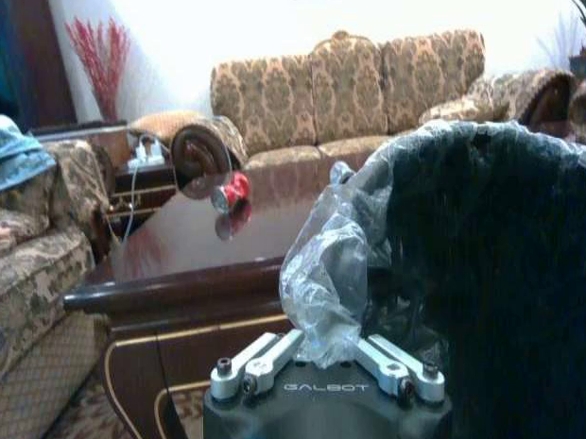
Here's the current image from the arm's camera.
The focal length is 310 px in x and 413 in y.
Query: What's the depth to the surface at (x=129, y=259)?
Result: Depth: 60.6 cm.
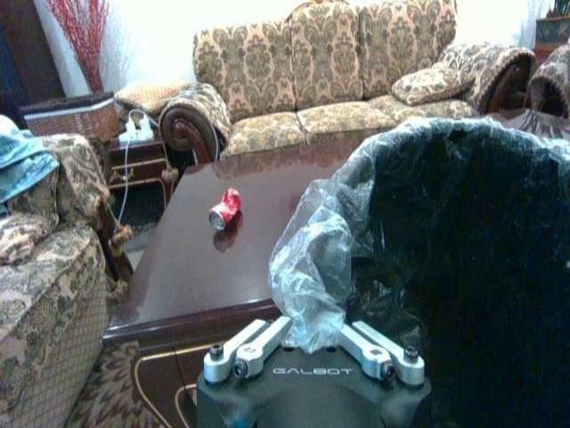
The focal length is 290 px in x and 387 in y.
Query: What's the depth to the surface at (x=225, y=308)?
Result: Depth: 61.2 cm.
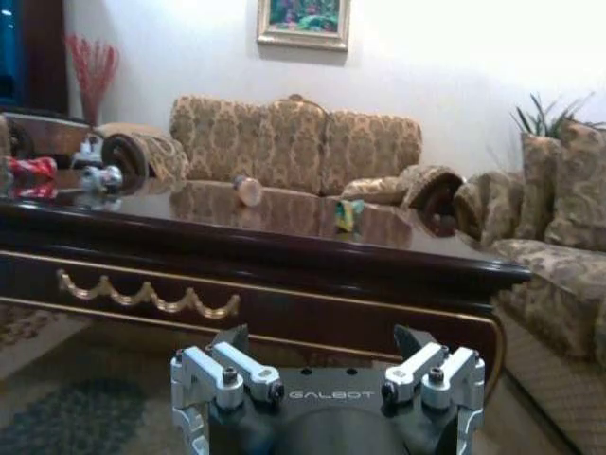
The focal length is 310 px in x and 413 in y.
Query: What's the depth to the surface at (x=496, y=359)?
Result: Depth: 64.6 cm.
